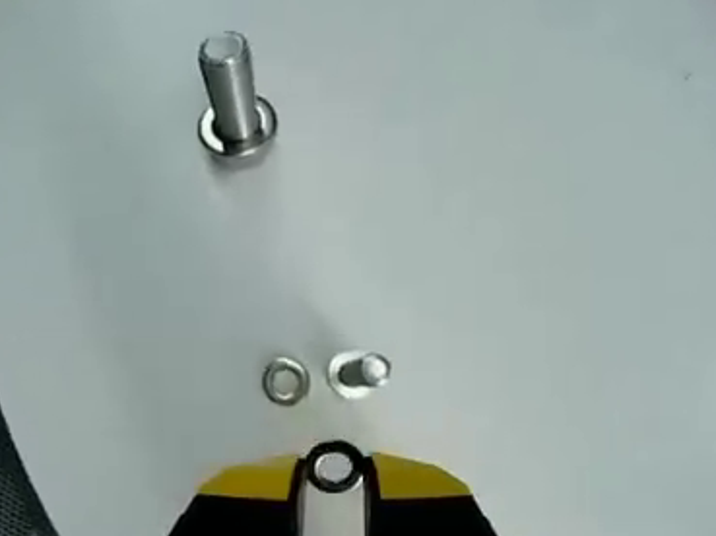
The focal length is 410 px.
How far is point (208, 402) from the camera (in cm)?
16.0
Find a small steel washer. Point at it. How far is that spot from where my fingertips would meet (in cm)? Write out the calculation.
Where the fingertips would meet: pixel (353, 446), depth ≈ 12.8 cm
Small steel washer: pixel (280, 368), depth ≈ 16.5 cm
Forward = object depth - fingertip depth = 16.5 - 12.8 = 3.7 cm
Right of the fingertips ≈ -2.7 cm
Down from the fingertips ≈ -1.9 cm
Total distance = sqrt(forward^2 + right^2 + down^2) = sqrt(3.7^2 + (-2.7)^2 + (-1.9)^2) = 5.0 cm
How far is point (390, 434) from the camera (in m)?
0.161
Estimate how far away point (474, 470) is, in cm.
15.8
